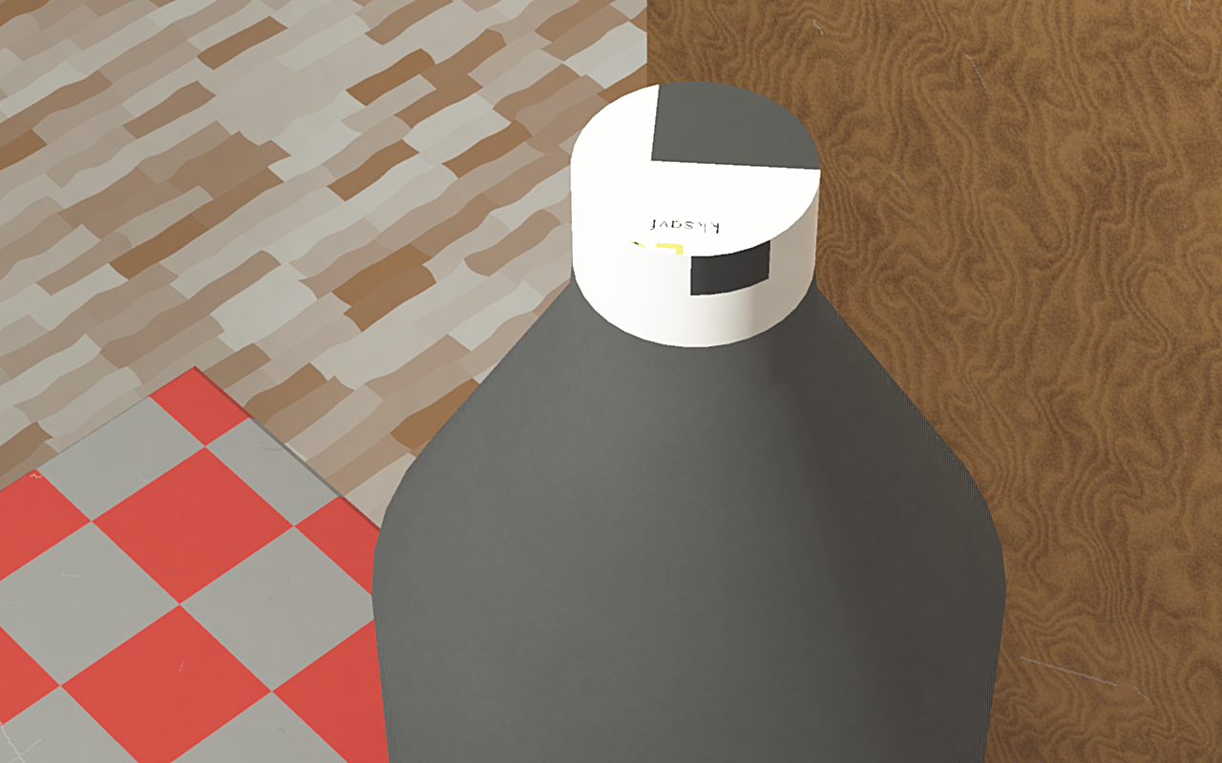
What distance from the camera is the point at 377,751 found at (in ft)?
2.310

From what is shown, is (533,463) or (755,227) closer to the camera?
(755,227)

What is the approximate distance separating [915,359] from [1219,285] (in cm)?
13.0

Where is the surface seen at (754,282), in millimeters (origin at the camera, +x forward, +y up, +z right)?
(379, 12, 17)

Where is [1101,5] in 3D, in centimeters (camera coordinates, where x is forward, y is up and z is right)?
(70.8, 8.4, 10.9)

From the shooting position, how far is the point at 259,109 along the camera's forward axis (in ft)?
7.021

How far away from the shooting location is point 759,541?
399 mm

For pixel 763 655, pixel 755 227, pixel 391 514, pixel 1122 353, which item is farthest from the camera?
pixel 1122 353

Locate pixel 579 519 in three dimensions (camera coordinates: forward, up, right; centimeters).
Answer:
(40.1, -1.7, -0.4)

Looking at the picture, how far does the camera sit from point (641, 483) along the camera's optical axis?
39.6 centimetres

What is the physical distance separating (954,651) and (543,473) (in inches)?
2.46

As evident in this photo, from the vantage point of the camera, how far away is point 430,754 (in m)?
0.429

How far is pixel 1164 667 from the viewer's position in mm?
831

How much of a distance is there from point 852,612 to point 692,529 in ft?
0.085

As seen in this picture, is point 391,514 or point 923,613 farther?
point 391,514

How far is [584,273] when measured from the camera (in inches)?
15.25

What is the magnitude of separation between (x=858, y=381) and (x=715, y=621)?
36 mm

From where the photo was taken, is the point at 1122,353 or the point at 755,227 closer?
the point at 755,227

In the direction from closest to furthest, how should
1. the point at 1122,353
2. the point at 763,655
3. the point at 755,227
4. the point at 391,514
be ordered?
the point at 755,227
the point at 763,655
the point at 391,514
the point at 1122,353

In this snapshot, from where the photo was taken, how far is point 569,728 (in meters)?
0.410

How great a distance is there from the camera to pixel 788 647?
405 millimetres
